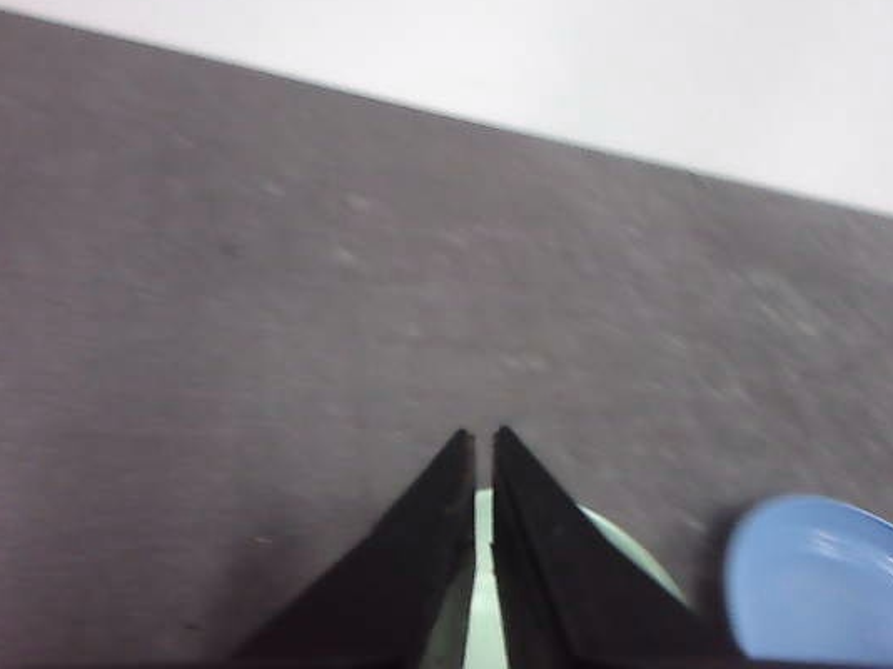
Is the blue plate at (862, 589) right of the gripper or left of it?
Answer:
Right.
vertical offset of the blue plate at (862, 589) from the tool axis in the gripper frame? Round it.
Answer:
26 cm down.
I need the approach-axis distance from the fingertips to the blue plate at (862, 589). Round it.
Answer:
24 cm.
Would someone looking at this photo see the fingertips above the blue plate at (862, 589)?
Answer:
Yes.
